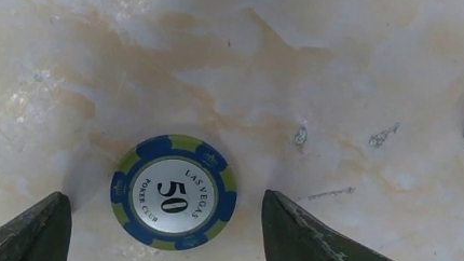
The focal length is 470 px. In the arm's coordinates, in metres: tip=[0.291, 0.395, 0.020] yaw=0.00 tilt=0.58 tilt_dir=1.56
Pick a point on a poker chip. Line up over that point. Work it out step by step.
Poker chip: pixel (174, 192)
Where the gripper would land: (166, 200)
Gap right in the picture: about 0.002 m
Gap up in the picture: about 0.003 m
Picture right, in the arm's axes = (cos(yaw), sin(yaw)) = (cos(0.00), sin(0.00)) = (1.000, 0.000)
Picture up, in the arm's axes = (-sin(yaw), cos(yaw)) = (0.000, 1.000)
Move = gap right * picture right + gap up * picture up = 0.002 * (1.000, 0.000) + 0.003 * (0.000, 1.000) = (0.002, 0.003) m
Target = tip + move = (0.291, 0.395) + (0.002, 0.003) = (0.293, 0.398) m
Distance to move = sqrt(0.002^2 + 0.003^2) = 0.004 m
Lined up to begin with (within 0.02 m)? 0.004 < 0.02, so yes
